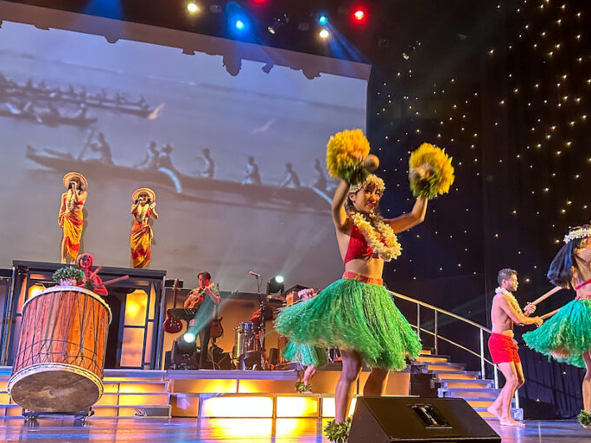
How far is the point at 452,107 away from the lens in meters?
10.7

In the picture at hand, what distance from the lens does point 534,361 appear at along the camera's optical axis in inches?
310

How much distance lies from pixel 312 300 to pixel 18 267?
22.3 ft

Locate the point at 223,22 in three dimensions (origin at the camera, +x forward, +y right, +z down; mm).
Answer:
(10814, -1239, -3474)

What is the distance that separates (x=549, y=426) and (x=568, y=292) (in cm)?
261

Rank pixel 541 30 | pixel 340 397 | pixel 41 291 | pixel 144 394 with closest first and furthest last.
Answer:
pixel 340 397
pixel 41 291
pixel 144 394
pixel 541 30

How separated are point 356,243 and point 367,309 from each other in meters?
0.40

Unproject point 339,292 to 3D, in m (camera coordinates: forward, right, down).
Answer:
(3.16, 0.23, 0.38)

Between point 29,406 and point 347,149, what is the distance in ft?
11.8

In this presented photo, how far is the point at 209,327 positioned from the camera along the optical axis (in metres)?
9.11

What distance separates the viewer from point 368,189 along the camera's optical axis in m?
3.46

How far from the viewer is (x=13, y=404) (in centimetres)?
639

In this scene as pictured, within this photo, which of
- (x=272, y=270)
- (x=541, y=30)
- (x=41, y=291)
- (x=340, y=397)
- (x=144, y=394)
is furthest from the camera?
(x=272, y=270)

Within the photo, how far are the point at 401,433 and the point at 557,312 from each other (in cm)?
296

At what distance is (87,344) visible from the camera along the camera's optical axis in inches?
195

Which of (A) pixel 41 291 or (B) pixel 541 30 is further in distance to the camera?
(B) pixel 541 30

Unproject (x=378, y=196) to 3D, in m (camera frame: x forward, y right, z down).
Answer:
(3.52, 0.49, -0.15)

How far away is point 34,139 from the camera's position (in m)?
10.2

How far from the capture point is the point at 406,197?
11.5 meters

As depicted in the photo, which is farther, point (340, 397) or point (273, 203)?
point (273, 203)

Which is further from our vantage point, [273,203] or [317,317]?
[273,203]

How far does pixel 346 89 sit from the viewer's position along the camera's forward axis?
11.6m

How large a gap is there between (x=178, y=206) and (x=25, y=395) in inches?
236
